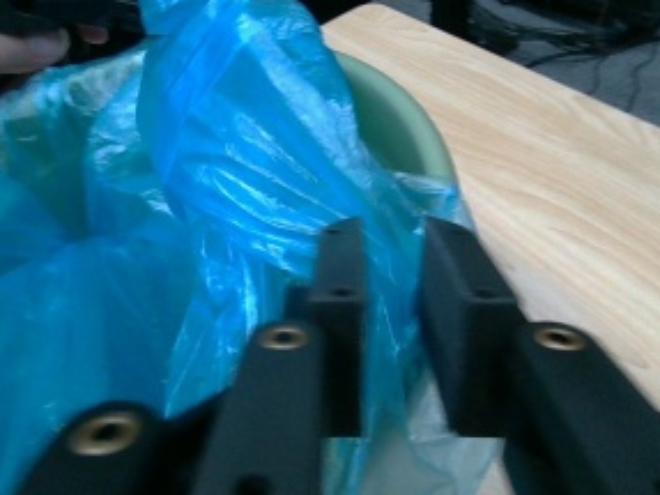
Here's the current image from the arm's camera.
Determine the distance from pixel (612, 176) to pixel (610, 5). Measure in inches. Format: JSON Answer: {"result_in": 49.7}
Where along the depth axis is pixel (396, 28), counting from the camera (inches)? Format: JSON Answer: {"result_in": 22.9}
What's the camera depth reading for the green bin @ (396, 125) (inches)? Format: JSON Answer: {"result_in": 6.5}
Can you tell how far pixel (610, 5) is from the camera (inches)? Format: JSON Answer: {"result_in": 52.6}
